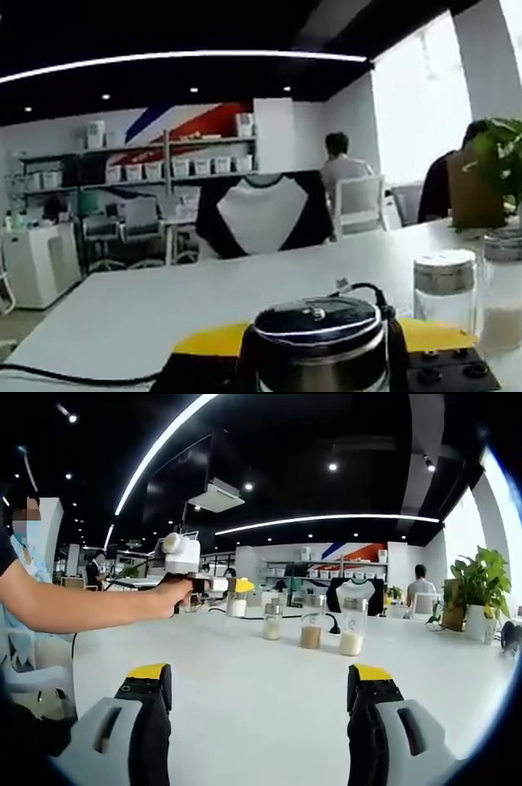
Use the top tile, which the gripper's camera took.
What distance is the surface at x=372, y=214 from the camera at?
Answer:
2433 mm, roughly.
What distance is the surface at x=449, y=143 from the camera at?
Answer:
2782 mm, roughly.
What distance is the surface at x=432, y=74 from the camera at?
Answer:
2906 mm, roughly.
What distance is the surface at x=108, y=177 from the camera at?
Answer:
4606 mm, roughly.
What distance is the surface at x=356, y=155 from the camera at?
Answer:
4622 mm, roughly.
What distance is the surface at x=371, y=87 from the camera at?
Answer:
4036 mm, roughly.
